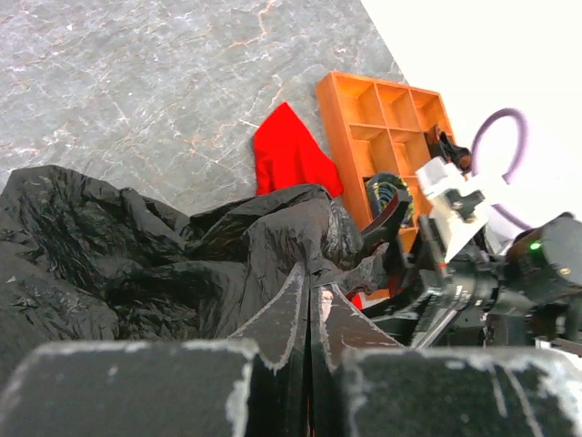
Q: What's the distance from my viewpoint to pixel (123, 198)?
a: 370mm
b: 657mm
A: a
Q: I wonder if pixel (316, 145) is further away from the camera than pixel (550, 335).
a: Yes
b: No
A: a
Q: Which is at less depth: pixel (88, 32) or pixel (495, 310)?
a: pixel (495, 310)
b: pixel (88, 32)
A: a
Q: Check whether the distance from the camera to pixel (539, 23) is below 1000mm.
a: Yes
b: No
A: a
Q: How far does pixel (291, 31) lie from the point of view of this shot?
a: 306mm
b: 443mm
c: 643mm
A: c
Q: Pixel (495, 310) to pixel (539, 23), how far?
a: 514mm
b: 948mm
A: a
